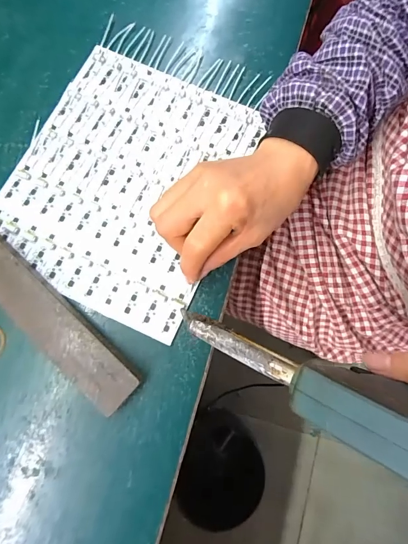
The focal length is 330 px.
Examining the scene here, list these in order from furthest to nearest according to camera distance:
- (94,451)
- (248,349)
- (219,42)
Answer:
1. (219,42)
2. (94,451)
3. (248,349)

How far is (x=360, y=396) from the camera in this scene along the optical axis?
0.554 feet

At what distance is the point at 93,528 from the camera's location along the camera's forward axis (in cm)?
27.8

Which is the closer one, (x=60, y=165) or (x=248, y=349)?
(x=248, y=349)

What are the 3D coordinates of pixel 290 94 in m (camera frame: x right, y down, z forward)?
(0.074, -0.151, 0.260)

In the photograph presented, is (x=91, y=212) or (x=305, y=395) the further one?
(x=91, y=212)

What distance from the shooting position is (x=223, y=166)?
0.236 m

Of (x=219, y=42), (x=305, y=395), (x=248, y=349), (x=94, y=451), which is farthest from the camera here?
(x=219, y=42)

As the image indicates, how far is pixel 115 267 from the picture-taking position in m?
0.297

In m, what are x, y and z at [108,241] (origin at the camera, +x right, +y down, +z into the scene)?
(-0.082, -0.030, 0.300)

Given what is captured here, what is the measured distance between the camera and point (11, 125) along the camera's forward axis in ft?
1.038

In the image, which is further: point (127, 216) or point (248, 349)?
point (127, 216)

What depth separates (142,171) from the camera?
30.6 cm

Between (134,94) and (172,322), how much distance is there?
22.1 cm

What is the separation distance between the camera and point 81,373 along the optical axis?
27.4 cm

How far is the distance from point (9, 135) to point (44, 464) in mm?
281

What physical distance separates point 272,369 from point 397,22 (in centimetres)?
29.9

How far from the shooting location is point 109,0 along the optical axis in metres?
0.326

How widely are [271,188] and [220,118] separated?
12.3 cm

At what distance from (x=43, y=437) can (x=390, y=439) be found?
24.8 centimetres

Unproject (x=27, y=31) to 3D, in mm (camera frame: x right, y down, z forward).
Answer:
(-177, -246, 324)

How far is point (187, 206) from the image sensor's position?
0.776 feet

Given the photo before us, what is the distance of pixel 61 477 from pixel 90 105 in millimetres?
315
